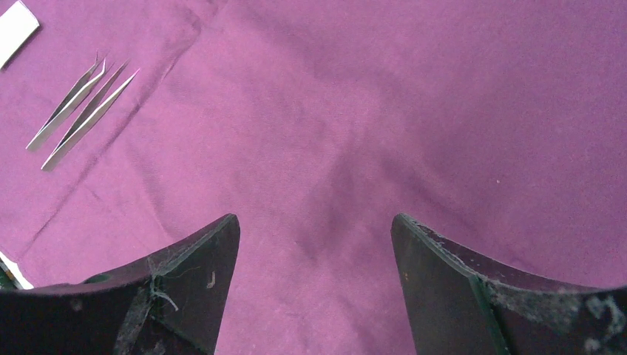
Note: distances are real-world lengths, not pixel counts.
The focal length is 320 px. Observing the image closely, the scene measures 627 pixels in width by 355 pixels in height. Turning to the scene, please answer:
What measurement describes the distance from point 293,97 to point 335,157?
61 mm

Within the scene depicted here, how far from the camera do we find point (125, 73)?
11.64 inches

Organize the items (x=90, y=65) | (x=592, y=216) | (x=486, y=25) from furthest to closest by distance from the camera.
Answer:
(x=90, y=65), (x=486, y=25), (x=592, y=216)

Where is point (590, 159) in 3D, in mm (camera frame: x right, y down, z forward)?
(186, -15, 214)

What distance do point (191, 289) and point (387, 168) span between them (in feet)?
0.581

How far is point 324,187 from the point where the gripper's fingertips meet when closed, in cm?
10.1

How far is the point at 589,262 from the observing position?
20.8cm

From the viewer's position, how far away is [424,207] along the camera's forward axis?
0.233 metres

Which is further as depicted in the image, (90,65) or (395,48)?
(90,65)

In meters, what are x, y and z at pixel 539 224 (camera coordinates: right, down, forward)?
(0.152, 0.030, 0.216)

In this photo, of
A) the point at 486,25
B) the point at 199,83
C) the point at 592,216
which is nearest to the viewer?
the point at 592,216

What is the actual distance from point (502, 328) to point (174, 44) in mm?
319

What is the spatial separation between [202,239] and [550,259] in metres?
0.225

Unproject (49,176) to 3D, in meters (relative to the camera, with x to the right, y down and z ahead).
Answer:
(-0.255, -0.005, 0.301)

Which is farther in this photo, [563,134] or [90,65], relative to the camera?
[90,65]

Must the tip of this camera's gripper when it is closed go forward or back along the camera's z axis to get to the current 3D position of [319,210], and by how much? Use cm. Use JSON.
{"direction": "forward", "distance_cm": 9.9}

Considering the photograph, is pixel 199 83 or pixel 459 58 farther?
pixel 199 83

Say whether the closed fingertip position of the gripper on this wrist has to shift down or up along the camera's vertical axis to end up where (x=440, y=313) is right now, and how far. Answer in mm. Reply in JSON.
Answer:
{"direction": "down", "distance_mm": 20}

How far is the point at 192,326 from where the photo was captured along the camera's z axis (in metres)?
0.095

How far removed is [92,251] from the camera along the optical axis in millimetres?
284

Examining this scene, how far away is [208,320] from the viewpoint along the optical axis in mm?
108

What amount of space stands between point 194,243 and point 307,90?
0.604 ft

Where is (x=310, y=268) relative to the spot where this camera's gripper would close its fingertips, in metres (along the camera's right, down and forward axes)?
(-0.004, 0.048, 0.095)

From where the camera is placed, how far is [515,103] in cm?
22.7

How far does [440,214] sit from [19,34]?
43.8 cm

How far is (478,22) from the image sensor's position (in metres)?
0.238

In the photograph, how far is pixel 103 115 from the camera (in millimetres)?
296
